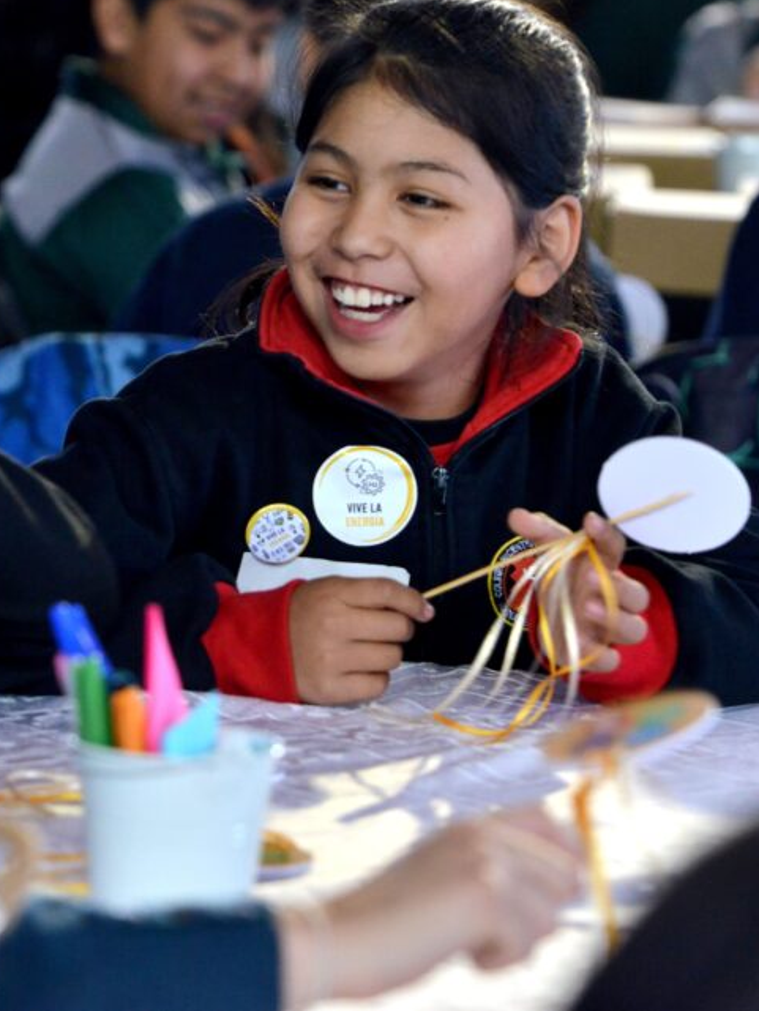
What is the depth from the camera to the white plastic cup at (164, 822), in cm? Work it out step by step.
Opposite edges: (78, 778), (273, 778)
Real span across the view ≈ 8.5 cm
Span in the image = 273 - 78 = 195 px
Focal length ≈ 5670 px
Distance = focal length × real span / span in the image = 5670 × 8.5 / 195 = 247.2 cm
